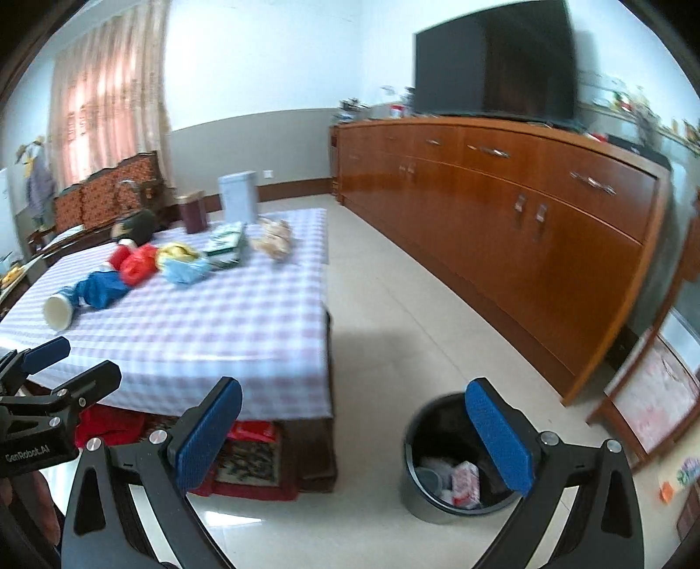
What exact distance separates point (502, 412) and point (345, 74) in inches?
123.42

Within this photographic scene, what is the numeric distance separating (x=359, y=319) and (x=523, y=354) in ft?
2.070

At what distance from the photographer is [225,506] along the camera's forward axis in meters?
0.437

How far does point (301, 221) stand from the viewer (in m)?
0.581

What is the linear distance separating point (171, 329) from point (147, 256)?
230 mm

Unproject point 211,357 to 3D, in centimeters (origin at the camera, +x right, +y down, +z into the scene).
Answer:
(-14.2, 5.6, 24.0)

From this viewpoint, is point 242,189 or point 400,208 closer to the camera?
point 242,189

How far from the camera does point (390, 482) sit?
51.2 centimetres

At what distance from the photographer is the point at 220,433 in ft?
0.272

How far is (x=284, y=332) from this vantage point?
0.896 feet

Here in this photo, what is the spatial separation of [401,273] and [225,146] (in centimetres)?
220.7

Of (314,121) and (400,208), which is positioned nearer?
(400,208)

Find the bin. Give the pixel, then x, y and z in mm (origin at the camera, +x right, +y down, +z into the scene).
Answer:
(442, 460), at (209, 367, 520)

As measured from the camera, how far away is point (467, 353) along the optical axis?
850mm

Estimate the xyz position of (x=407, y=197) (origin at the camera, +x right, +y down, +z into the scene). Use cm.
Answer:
(28.9, -55.3, 133.1)

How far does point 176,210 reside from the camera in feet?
7.389

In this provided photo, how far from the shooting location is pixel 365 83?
2099 millimetres

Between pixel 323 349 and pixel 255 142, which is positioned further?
pixel 255 142
